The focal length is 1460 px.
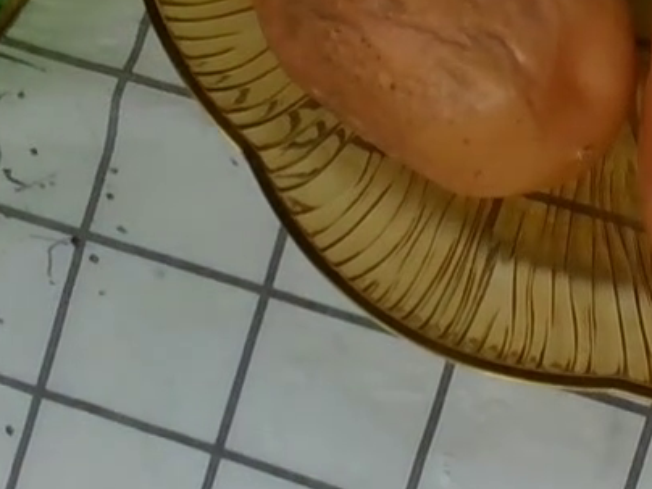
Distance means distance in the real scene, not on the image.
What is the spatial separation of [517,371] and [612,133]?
0.055 meters

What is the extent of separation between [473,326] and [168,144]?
0.315 ft

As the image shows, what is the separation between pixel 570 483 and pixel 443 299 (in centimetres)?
5.5

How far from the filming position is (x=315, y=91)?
30.8 cm

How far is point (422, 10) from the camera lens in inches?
11.17

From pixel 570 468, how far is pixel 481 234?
58 millimetres

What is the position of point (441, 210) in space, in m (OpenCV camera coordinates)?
(0.026, -0.008, 0.335)

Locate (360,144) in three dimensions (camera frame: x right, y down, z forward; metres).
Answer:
(0.008, -0.023, 0.337)

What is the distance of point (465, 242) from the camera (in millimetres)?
330

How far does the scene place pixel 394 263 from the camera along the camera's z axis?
320mm

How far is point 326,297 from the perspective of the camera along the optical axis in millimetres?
350

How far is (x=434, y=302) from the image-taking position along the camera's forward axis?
0.314m

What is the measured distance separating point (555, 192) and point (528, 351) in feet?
0.148

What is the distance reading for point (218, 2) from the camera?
335mm

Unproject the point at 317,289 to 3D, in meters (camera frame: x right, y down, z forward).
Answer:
(-0.002, 0.011, 0.351)

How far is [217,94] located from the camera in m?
0.327

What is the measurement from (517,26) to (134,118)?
11.8cm

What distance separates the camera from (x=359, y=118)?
0.302 m
